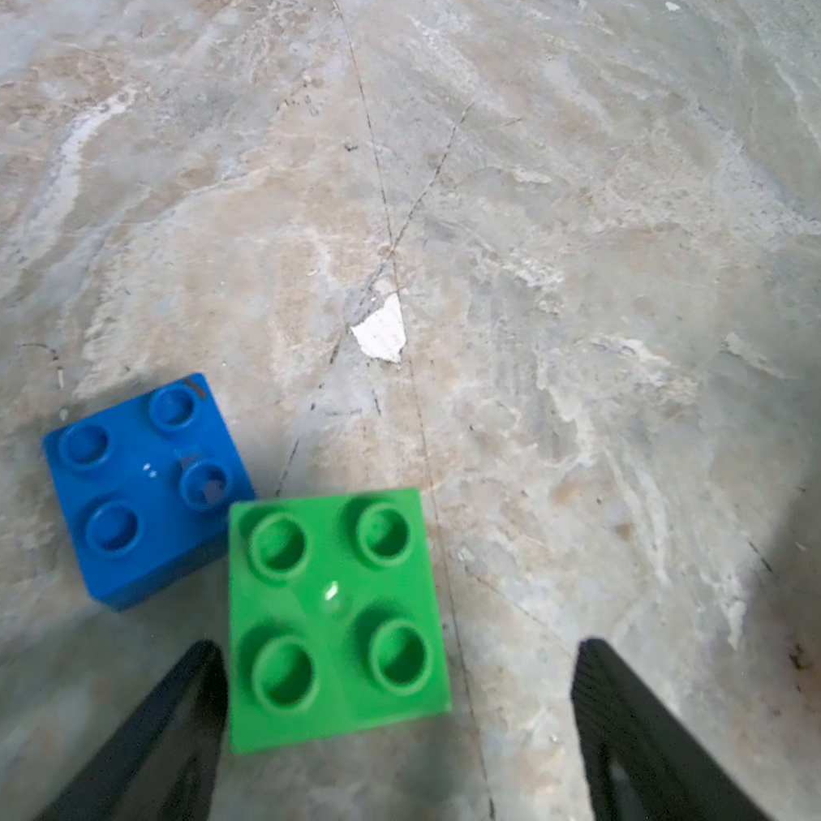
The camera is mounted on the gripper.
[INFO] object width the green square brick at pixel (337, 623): 0.032 m
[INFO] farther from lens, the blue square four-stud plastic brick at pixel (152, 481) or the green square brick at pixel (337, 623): the blue square four-stud plastic brick
